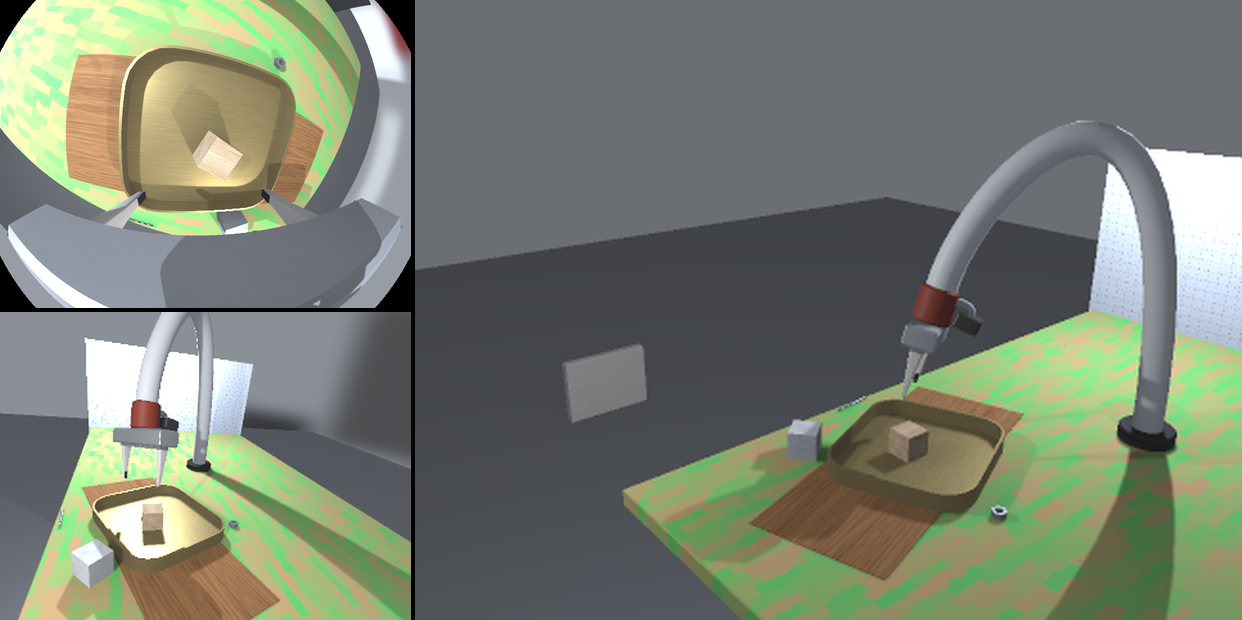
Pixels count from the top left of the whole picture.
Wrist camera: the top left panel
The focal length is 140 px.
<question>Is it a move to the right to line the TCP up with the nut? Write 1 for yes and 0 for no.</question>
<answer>1</answer>
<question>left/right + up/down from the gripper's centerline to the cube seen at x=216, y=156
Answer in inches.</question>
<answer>1 right / 1 up</answer>
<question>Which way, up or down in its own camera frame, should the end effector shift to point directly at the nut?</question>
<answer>up</answer>
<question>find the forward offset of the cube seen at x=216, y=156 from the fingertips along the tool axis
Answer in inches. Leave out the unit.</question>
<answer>2</answer>
